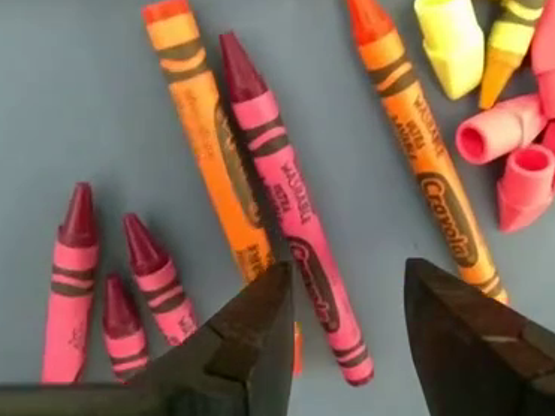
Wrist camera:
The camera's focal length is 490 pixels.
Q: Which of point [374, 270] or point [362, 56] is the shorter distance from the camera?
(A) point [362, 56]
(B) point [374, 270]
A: A
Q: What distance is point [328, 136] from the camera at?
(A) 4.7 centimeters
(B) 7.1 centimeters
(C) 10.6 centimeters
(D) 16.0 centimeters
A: C
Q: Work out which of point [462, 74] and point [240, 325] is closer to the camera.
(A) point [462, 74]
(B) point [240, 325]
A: B
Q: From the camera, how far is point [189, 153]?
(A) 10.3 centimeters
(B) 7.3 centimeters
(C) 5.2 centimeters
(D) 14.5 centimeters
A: A
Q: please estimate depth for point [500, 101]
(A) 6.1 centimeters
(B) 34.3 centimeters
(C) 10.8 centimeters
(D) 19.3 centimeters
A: C
